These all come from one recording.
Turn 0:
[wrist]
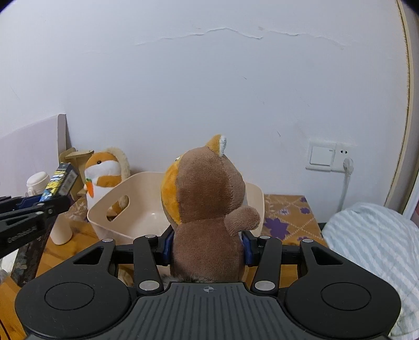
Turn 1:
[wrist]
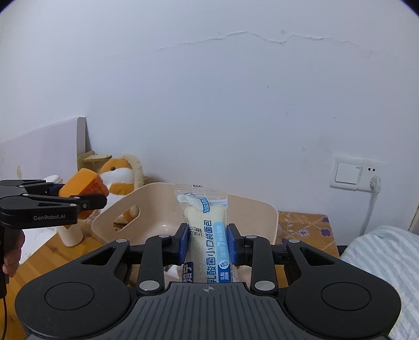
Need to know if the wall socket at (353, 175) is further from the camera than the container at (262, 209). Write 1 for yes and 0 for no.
1
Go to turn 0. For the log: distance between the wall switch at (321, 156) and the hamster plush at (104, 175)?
~59cm
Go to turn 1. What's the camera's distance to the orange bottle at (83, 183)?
~21cm
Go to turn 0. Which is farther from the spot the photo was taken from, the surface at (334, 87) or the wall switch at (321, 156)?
The wall switch at (321, 156)
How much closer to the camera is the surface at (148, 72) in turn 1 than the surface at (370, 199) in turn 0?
7cm
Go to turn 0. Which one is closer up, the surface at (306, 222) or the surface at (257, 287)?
The surface at (257, 287)
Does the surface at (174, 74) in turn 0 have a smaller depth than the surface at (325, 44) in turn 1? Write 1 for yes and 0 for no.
0
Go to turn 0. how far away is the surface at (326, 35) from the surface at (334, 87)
~15cm
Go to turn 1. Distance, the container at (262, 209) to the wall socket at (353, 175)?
~30cm
